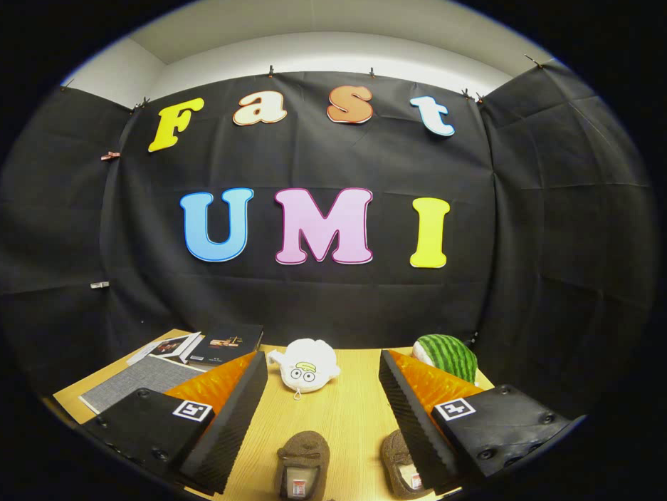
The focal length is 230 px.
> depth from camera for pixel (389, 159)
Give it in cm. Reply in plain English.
Somewhere near 82.6 centimetres.
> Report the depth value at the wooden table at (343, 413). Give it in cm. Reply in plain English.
41.4 centimetres.
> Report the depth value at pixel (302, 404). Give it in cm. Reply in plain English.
44.9 centimetres.
